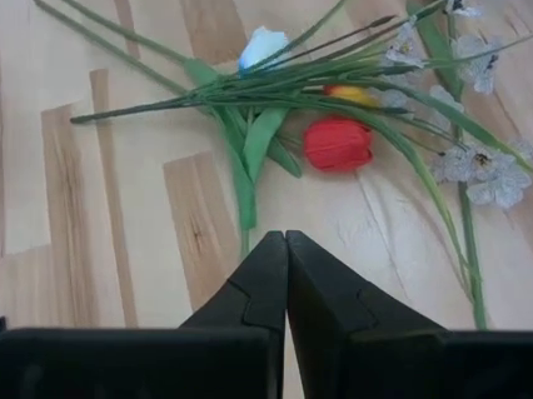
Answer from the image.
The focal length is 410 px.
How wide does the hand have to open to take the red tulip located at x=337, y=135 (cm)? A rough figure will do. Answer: 4 centimeters wide.
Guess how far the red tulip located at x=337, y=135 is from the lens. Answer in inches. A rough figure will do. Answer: The depth is 11 inches.
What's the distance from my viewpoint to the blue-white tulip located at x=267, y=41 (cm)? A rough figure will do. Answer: About 29 centimeters.
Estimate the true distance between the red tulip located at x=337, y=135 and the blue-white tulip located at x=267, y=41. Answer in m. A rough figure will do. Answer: Estimated: 0.09 meters.
